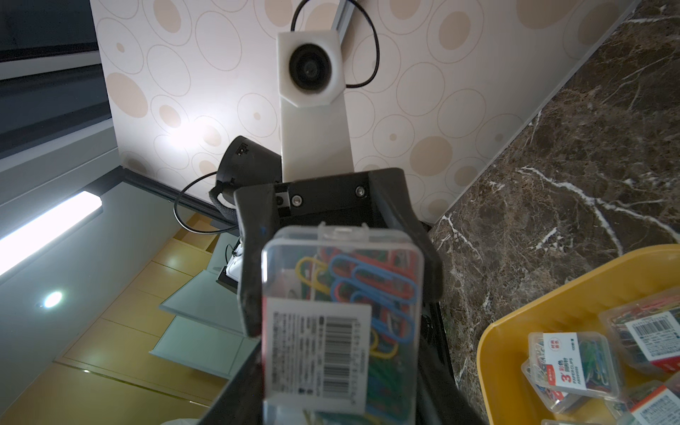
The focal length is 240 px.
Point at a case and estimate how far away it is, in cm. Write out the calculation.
Location: (350, 272)
Edge pixels: (262, 323), (419, 323)
Size in the image = 419 - 262 = 157 px
Real size ≈ 4.7 cm
Distance = focal length × real size / size in the image = 240 × 4.7 / 157 = 7.2 cm
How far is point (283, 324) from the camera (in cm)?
7.2
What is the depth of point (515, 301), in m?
0.365
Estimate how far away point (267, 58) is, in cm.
53.0
